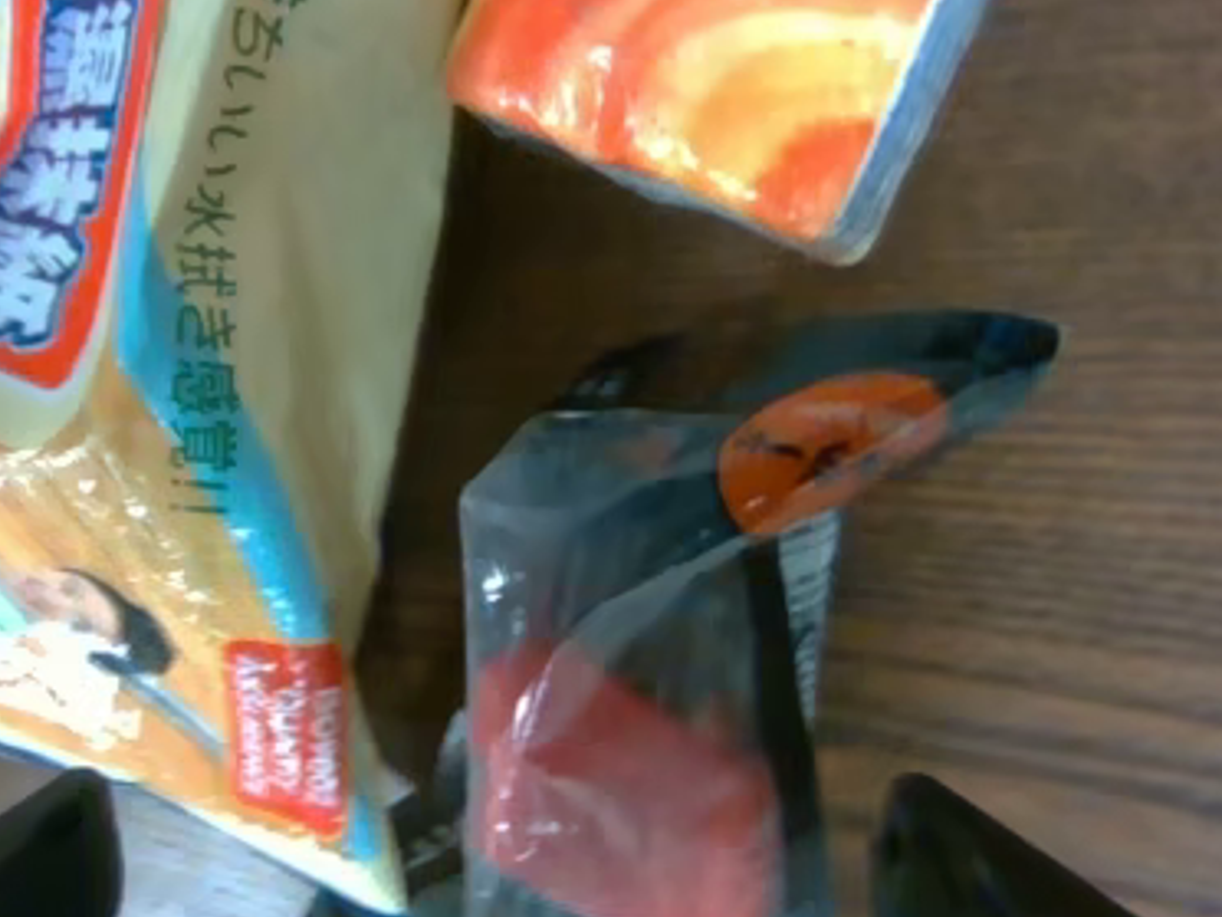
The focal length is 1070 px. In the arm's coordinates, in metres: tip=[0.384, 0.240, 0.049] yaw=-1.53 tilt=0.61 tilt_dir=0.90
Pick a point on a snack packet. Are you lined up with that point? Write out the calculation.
Snack packet: pixel (57, 445)
Spot straight below the gripper: (566, 769)
Gap right in the image ≈ -0.062 m
Gap up in the image ≈ 0.032 m
Image right, in the arm's axes = (cos(yaw), sin(yaw)) = (cos(-1.53), sin(-1.53)) = (0.041, -0.999)
Image up, in the arm's axes = (-sin(yaw), cos(yaw)) = (0.999, 0.041)
Move = gap right × image right + gap up × image up = -0.062 × (0.041, -0.999) + 0.032 × (0.999, 0.041) = (0.029, 0.063) m
New position = tip + move = (0.384, 0.240) + (0.029, 0.063) = (0.413, 0.303) m
Distance to move = √(0.029² + 0.063²) = 0.069 m
Lined up (within 0.02 m)? 0.069 ≥ 0.02, so no
